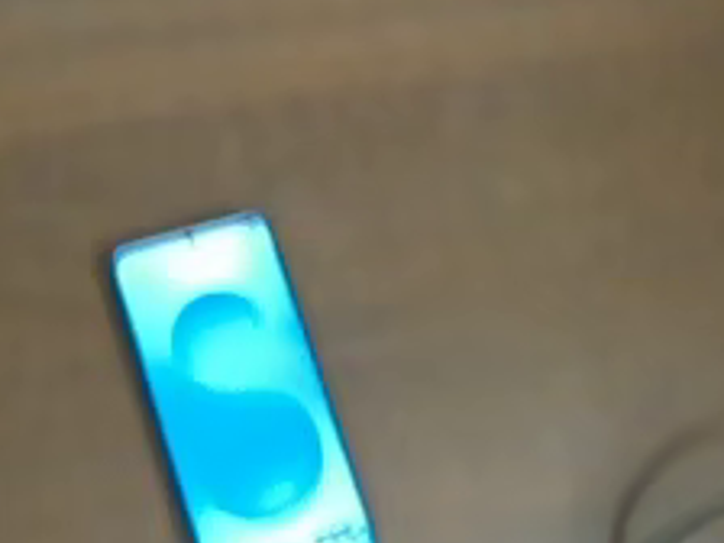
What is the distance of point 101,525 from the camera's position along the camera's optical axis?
1.404 ft

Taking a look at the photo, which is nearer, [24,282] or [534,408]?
[24,282]

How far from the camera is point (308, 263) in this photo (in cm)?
48.7

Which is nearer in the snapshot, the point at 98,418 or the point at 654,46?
the point at 98,418

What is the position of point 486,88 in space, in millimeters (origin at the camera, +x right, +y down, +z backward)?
(63, -94, -544)

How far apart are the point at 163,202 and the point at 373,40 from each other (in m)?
0.14

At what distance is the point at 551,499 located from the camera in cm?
49.6

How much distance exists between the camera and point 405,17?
539mm

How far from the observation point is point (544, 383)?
51.1 centimetres

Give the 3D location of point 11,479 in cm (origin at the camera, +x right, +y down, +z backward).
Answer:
(-14.3, 8.5, -42.1)

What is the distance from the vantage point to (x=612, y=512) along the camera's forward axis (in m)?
0.51

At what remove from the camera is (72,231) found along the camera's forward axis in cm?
45.5

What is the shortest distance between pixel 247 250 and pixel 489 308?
124mm

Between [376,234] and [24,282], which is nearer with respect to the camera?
[24,282]

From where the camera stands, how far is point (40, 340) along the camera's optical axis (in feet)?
1.44

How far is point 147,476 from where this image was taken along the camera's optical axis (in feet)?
1.44

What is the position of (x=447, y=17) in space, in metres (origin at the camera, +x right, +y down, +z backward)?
(0.044, -0.132, -0.548)

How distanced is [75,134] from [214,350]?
0.12m

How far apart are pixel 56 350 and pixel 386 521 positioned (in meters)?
0.16

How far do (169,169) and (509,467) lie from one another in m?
0.21

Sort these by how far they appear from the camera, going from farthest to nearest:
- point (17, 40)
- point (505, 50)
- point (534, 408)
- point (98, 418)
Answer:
point (505, 50), point (534, 408), point (17, 40), point (98, 418)

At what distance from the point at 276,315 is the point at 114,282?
7.2 cm

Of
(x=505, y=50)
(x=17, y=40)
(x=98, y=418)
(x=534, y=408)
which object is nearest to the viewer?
(x=98, y=418)
